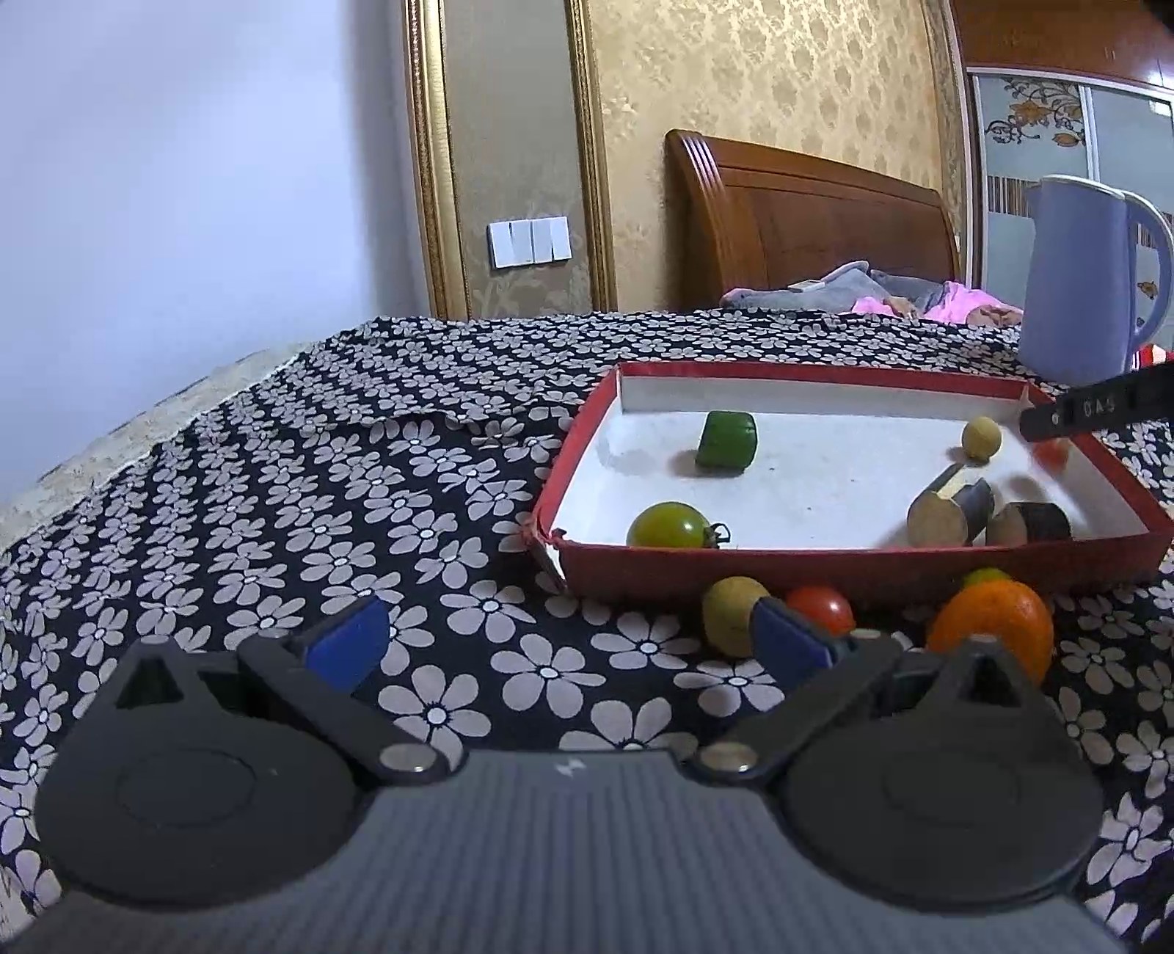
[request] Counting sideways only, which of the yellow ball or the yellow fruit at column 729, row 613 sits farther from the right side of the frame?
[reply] the yellow fruit
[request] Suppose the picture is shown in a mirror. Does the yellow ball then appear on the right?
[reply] no
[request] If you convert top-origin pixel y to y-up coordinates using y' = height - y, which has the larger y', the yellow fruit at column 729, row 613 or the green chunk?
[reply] the green chunk
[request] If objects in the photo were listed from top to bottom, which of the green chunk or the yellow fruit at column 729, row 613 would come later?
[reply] the yellow fruit
